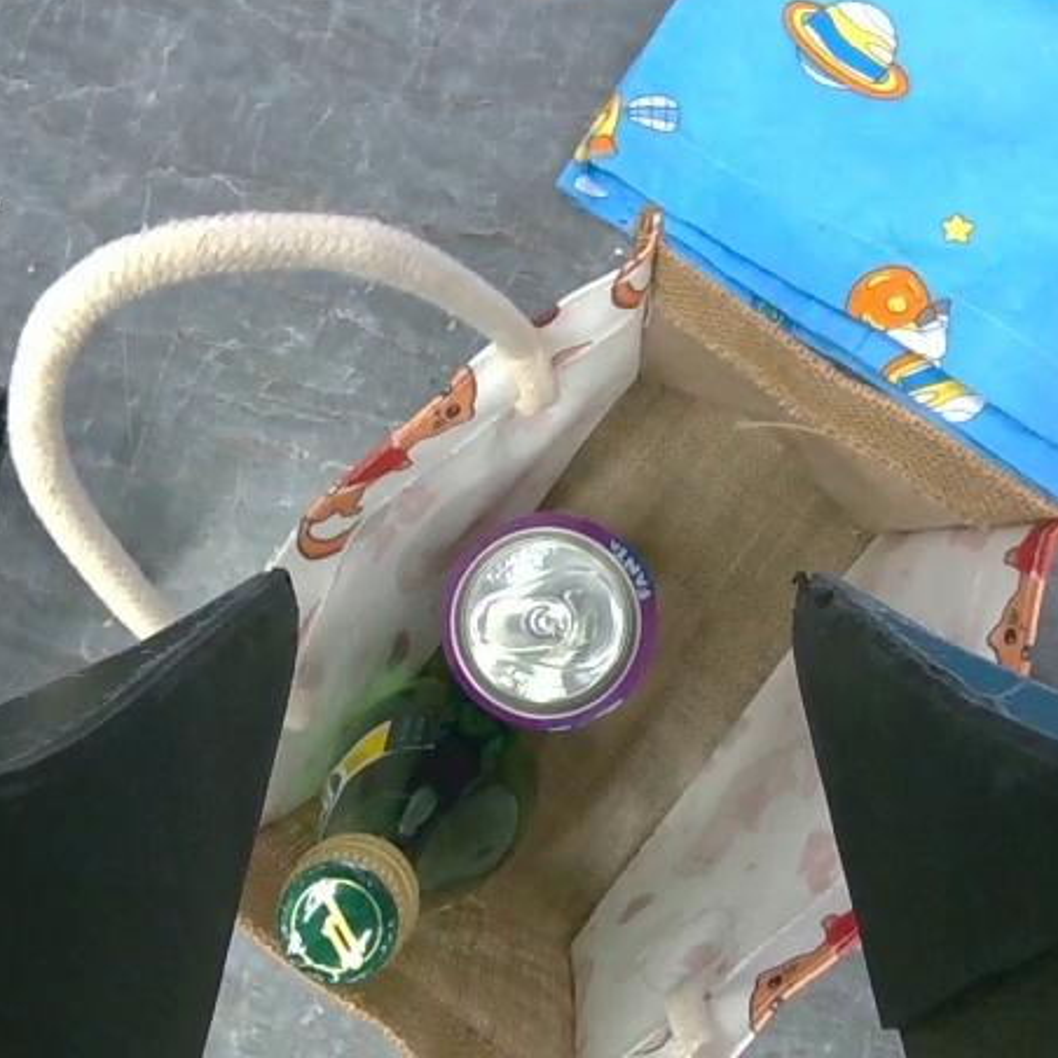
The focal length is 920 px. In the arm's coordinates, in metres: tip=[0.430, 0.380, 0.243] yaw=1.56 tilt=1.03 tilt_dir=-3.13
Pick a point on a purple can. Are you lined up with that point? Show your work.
Purple can: at (548, 607)
Going straight down, the gripper lands at: (556, 614)
Error right in the picture ≈ -0.002 m
Error up in the picture ≈ 0.002 m
Picture right, in the arm's axes = (cos(yaw), sin(yaw)) = (cos(1.56), sin(1.56)) = (0.011, 1.000)
Picture up, in the arm's axes = (-sin(yaw), cos(yaw)) = (-1.000, 0.011)
Move = error right × picture right + error up × picture up = -0.002 × (0.011, 1.000) + 0.002 × (-1.000, 0.011) = (-0.002, -0.002) m
Goal = tip + move = (0.430, 0.380) + (-0.002, -0.002) = (0.428, 0.378) m
Length of the move = √((-0.002)² + (-0.002)²) = 0.003 m
Lined up (within 0.02 m)? 0.003 < 0.02, so yes
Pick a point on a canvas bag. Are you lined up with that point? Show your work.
Canvas bag: at (658, 413)
Going straight down, the gripper lands at: (556, 614)
Error right in the picture ≈ 0.039 m
Error up in the picture ≈ 0.083 m
Picture right, in the arm's axes = (cos(yaw), sin(yaw)) = (cos(1.56), sin(1.56)) = (0.011, 1.000)
Picture up, in the arm's axes = (-sin(yaw), cos(yaw)) = (-1.000, 0.011)
Move = error right × picture right + error up × picture up = 0.039 × (0.011, 1.000) + 0.083 × (-1.000, 0.011) = (-0.083, 0.040) m
Goal = tip + move = (0.430, 0.380) + (-0.083, 0.040) = (0.347, 0.420) m
Length of the move = √((-0.083)² + 0.040²) = 0.092 m
Lined up (within 0.02 m)? 0.092 ≥ 0.02, so no
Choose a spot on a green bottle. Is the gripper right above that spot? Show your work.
Green bottle: at (429, 794)
Going straight down, the gripper lands at: (556, 614)
Error right in the picture ≈ -0.033 m
Error up in the picture ≈ -0.047 m
Picture right, in the arm's axes = (cos(yaw), sin(yaw)) = (cos(1.56), sin(1.56)) = (0.011, 1.000)
Picture up, in the arm's axes = (-sin(yaw), cos(yaw)) = (-1.000, 0.011)
Move = error right × picture right + error up × picture up = -0.033 × (0.011, 1.000) + (-0.047) × (-1.000, 0.011) = (0.047, -0.034) m
Goal = tip + move = (0.430, 0.380) + (0.047, -0.034) = (0.477, 0.346) m
Length of the move = √(0.047² + (-0.034)²) = 0.058 m
Lined up (within 0.02 m)? 0.058 ≥ 0.02, so no
